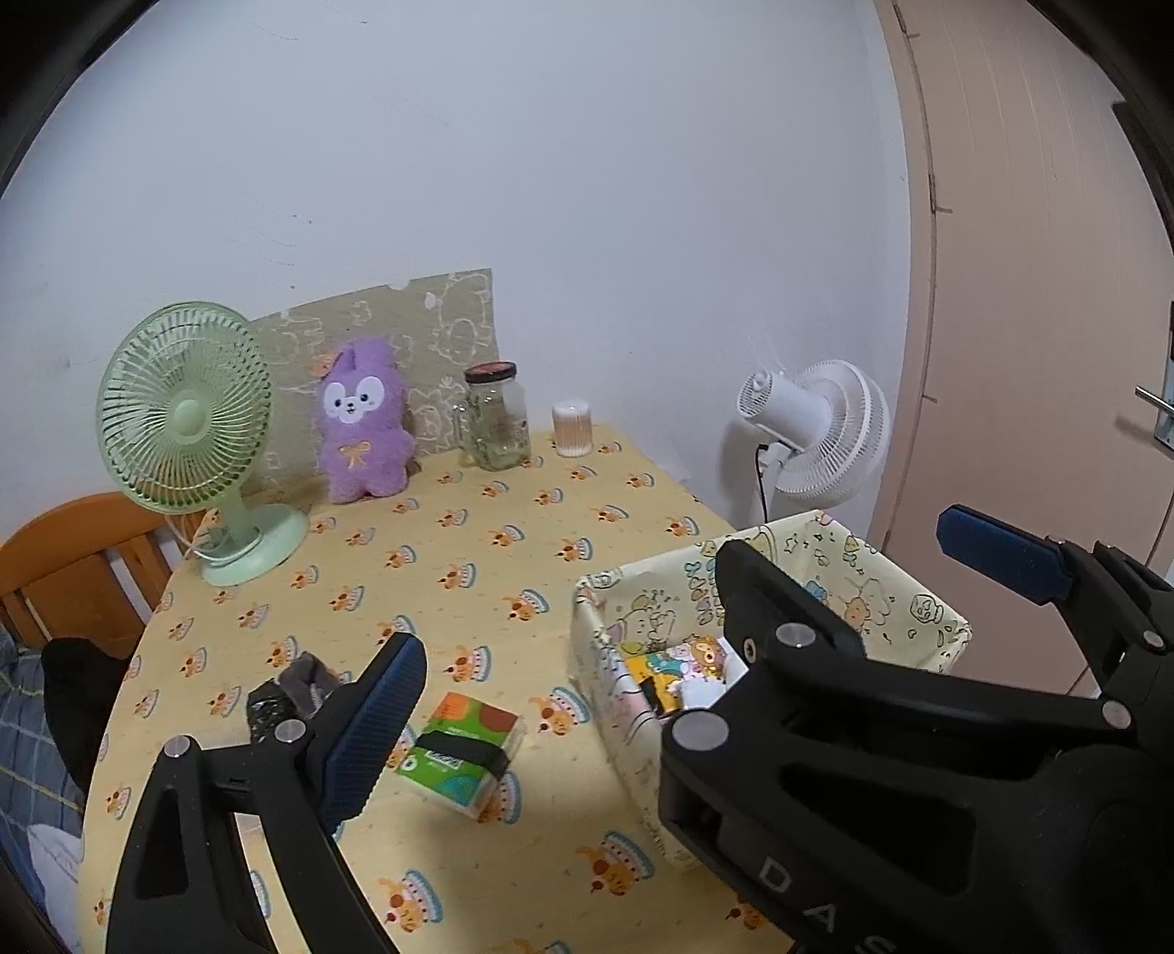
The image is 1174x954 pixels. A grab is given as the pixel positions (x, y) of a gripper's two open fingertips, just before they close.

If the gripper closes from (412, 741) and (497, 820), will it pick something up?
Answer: Yes

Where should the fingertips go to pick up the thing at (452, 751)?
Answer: [[417, 733], [519, 784]]

